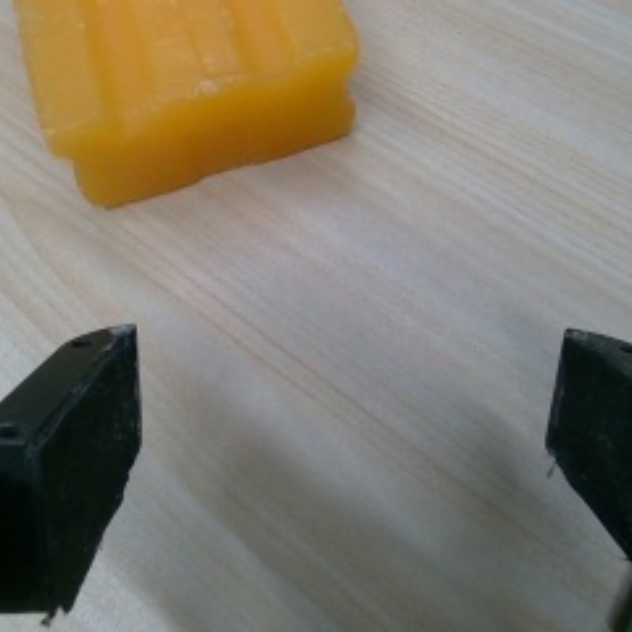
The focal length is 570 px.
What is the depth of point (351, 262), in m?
0.14
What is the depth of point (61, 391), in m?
0.07
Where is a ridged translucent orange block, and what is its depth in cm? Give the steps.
Pixel: (190, 88)
Opposite edges: (35, 102), (351, 102)
Size in pixels = 351 - 35 = 316 px
True size ~ 7.0 cm
Depth = focal length * true size / size in pixels = 570 * 7.0 / 316 = 12.6 cm
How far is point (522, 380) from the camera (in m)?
0.12
